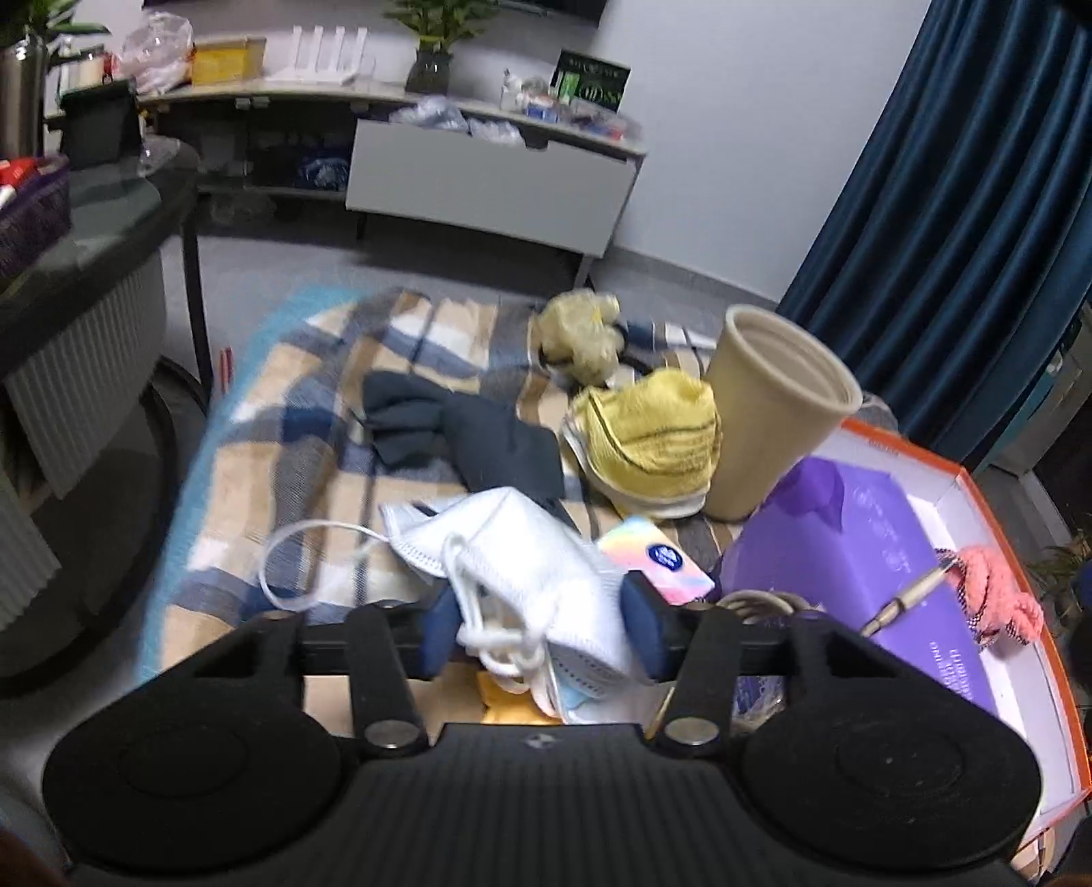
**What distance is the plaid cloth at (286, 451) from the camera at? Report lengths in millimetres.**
219 millimetres.

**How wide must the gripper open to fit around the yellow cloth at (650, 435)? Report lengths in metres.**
0.068 metres.

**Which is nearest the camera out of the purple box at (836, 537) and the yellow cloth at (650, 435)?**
The purple box.

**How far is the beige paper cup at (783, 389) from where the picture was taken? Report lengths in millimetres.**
217 millimetres.

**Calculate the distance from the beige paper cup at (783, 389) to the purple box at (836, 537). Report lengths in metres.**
0.082 metres.

